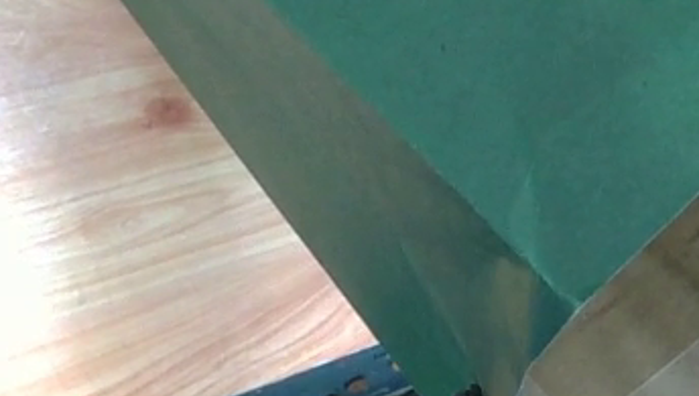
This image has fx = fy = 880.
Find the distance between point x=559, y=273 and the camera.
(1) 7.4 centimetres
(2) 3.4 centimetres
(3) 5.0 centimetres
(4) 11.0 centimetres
(4)
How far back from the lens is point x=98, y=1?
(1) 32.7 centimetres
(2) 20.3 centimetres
(1)
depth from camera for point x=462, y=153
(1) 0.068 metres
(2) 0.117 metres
(2)
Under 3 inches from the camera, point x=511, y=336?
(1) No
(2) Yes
(1)
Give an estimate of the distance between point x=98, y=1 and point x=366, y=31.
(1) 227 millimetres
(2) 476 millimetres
(1)
